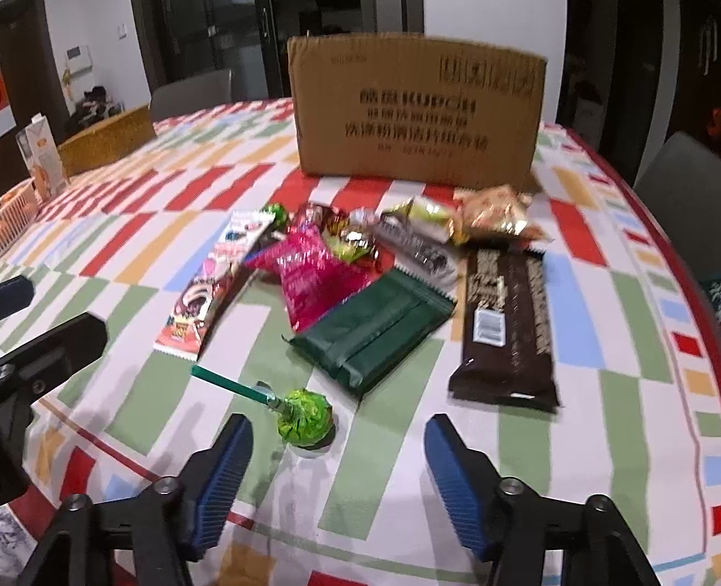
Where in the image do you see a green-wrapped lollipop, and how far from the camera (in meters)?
(307,417), 0.133 meters

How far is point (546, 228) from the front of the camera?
27.4 cm

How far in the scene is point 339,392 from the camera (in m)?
0.163

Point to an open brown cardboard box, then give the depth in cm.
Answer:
[416, 112], 27.1 cm

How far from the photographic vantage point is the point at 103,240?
0.296 metres

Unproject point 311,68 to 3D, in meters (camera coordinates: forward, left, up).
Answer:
(0.257, 0.040, 0.208)

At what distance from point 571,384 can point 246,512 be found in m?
0.181

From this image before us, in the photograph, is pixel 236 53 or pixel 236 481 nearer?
pixel 236 481

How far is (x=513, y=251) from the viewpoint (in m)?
0.221

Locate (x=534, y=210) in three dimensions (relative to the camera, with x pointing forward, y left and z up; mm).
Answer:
(297, -173, 86)

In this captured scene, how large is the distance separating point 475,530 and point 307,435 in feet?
0.286

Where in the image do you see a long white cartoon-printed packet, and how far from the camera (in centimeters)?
(208,286), 20.4 centimeters

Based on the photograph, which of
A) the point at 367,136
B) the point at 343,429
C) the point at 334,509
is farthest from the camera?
the point at 367,136

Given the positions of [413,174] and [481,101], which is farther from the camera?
[413,174]

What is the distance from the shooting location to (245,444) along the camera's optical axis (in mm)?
99

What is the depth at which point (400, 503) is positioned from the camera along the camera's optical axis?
120mm

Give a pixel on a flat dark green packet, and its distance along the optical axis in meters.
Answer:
[377, 324], 0.184 meters

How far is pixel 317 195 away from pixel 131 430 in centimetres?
25.4

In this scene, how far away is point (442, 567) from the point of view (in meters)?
0.097

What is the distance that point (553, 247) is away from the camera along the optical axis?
25.3 cm

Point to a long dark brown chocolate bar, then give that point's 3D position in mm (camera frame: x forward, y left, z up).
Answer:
[506, 324], at (174, -81, -16)

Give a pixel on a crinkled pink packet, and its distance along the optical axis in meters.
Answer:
[317, 275], 0.193 meters

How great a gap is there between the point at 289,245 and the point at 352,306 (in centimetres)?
5.7
